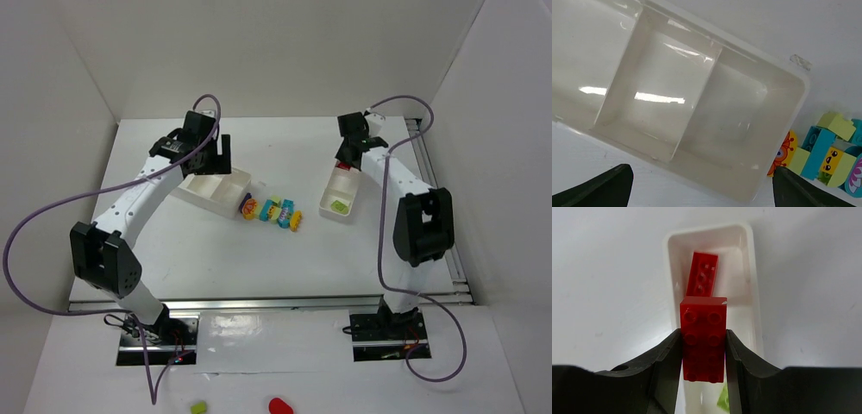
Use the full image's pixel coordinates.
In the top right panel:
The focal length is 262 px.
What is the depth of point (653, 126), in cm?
33.1
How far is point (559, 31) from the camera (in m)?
0.31
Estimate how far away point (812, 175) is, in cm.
32.1
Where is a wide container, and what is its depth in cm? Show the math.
Position in the image: (791, 80)
Edges: (604, 141), (667, 2)
Apparent size = sqrt((667 - 604)**2 + (141 - 2)**2) = 153 px
Physical size ~ 14.1 cm
Distance = focal length * physical size / apparent size = 262 * 14.1 / 153 = 24.1 cm
